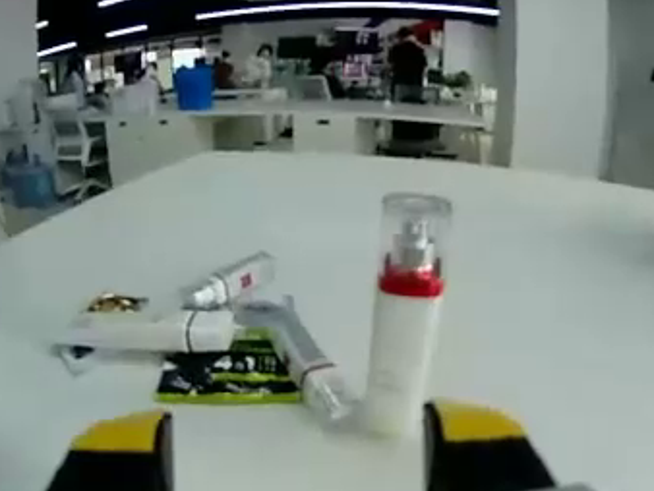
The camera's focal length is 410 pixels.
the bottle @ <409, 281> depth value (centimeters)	21
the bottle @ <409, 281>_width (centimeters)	4
